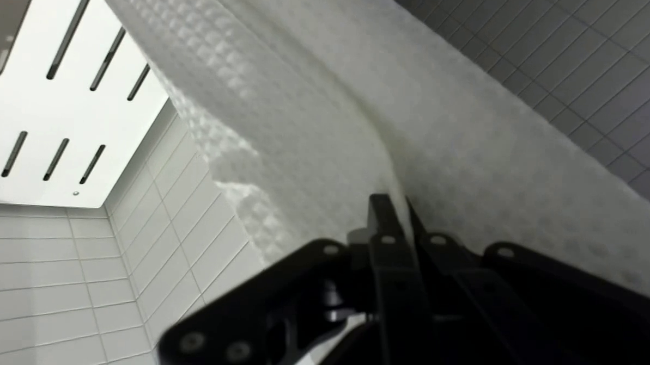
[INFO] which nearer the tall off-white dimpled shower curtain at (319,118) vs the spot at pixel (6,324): The tall off-white dimpled shower curtain at (319,118).
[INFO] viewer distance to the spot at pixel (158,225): 110 centimeters.
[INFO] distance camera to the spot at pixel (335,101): 20 centimeters.
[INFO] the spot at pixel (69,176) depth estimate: 110 centimeters.
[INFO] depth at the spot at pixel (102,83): 94 centimeters.
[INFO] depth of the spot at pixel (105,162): 112 centimeters.
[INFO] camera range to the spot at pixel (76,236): 116 centimeters.
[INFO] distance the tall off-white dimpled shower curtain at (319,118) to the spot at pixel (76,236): 122 centimeters.
